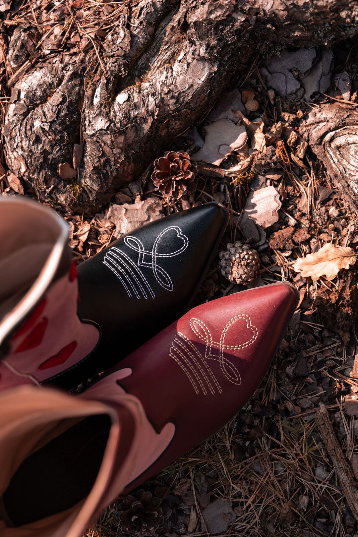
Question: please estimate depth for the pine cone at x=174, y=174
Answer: 43.0cm

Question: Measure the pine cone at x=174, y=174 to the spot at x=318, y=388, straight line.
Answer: 23.1cm

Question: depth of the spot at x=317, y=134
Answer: 40.5cm

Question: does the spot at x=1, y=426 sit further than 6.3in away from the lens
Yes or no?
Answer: yes

